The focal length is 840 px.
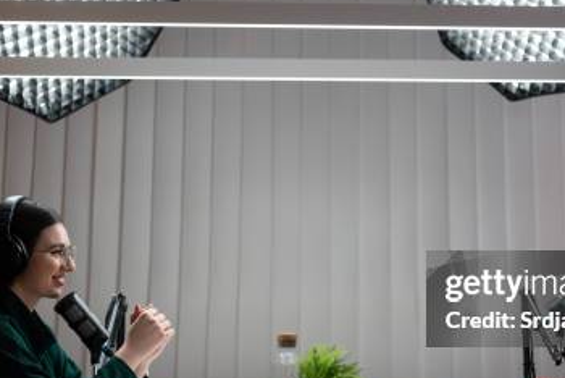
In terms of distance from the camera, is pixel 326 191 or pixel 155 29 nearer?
pixel 155 29

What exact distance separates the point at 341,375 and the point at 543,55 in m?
1.04

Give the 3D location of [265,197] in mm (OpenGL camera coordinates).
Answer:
(-64, -34, -3216)

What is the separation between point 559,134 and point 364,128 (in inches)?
29.9

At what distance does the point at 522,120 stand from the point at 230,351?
143 cm

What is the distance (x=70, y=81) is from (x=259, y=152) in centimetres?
94

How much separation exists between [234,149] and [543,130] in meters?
1.20

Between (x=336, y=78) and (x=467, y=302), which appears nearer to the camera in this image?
(x=336, y=78)

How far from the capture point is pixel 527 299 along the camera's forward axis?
2235 mm

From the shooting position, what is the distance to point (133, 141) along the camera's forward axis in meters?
3.29

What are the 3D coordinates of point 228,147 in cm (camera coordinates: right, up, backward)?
(-21, 16, -326)

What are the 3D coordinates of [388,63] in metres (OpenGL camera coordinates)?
(0.27, 0.32, -2.13)

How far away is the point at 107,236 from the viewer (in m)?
3.22

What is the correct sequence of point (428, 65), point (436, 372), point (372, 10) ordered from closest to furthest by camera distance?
point (372, 10)
point (428, 65)
point (436, 372)

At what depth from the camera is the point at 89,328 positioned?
6.76 feet

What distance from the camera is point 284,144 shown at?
3252 millimetres

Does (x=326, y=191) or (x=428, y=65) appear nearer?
(x=428, y=65)

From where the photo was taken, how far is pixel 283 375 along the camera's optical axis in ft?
10.00

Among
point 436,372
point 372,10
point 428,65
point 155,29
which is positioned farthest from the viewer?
point 436,372

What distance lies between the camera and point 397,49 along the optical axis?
330 centimetres

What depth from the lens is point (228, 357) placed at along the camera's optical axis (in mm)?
3108

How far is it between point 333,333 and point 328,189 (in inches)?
21.4

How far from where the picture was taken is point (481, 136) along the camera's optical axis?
10.6ft
